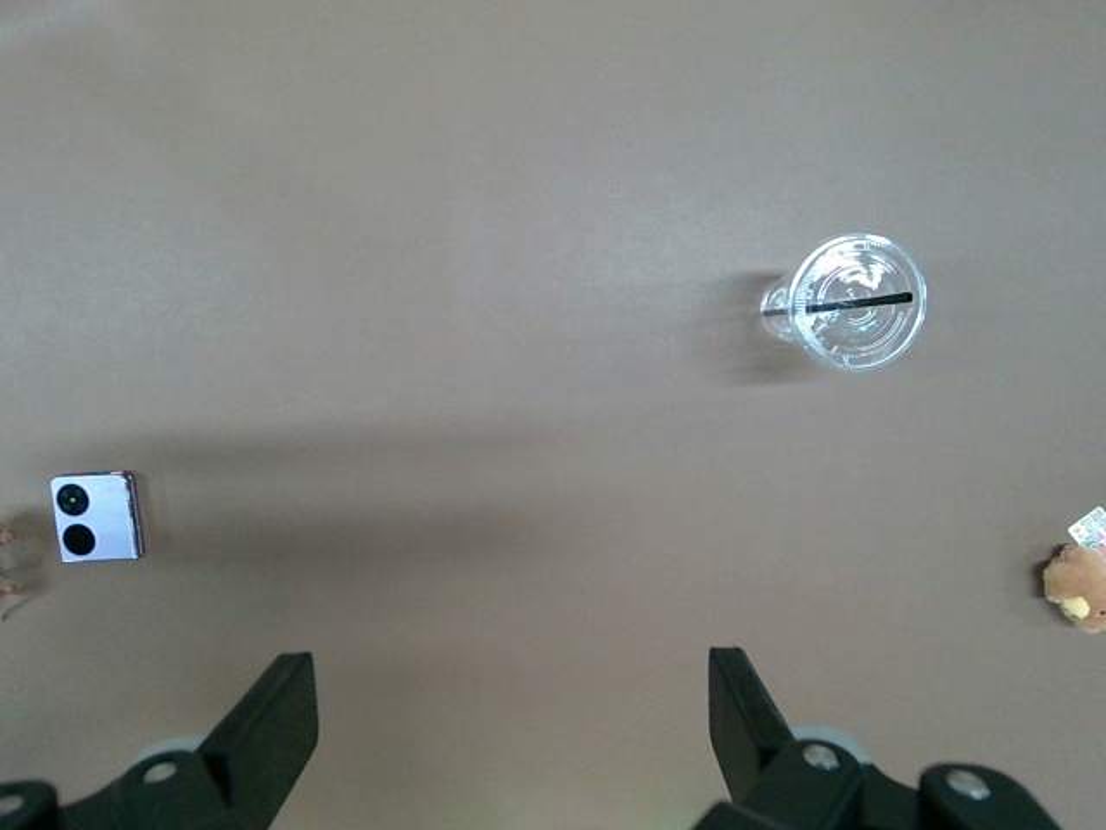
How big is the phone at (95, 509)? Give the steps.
Actual size ≈ 8.5 cm
Opposite edges: (91, 473), (102, 559)
Size in the image = √((102 - 91)² + (559 - 473)²) = 87 px
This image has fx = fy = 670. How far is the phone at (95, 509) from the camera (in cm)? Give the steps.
Distance from the camera = focal length · actual size / size in the image = 670 · 8.5 / 87 = 65.5 cm
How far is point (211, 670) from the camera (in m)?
0.677
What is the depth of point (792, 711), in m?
0.663
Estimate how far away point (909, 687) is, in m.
0.656
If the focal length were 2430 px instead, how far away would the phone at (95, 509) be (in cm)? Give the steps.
Distance from the camera = focal length · actual size / size in the image = 2430 · 8.5 / 87 = 237.4 cm
